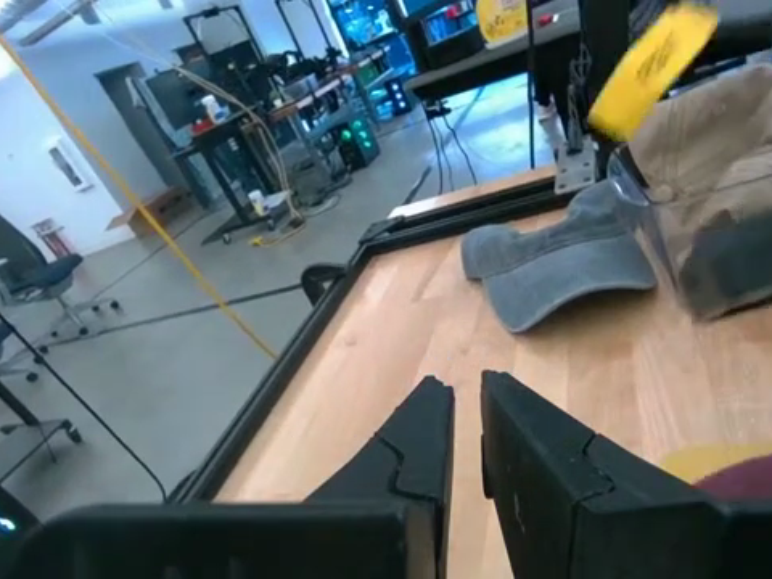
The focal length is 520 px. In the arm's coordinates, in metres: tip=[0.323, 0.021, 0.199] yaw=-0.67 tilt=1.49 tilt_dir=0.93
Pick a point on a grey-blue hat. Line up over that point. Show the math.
Grey-blue hat: at (563, 262)
Spot straight below the gripper: below the image
Offset right in the image ~ 0.079 m
Offset up in the image ~ 0.352 m
Image right, in the arm's axes = (cos(yaw), sin(yaw)) = (cos(-0.67), sin(-0.67)) = (0.784, -0.621)
Image up, in the arm's axes = (-sin(yaw), cos(yaw)) = (0.621, 0.784)
Move = offset right * image right + offset up * image up = 0.079 * (0.784, -0.621) + 0.352 * (0.621, 0.784) = (0.281, 0.227) m
Target = tip + move = (0.323, 0.021) + (0.281, 0.227) = (0.604, 0.248) m
Distance to move = sqrt(0.281**2 + 0.227**2) = 0.361 m
Already lined up (within 0.02 m)? 0.361 >= 0.02, so no
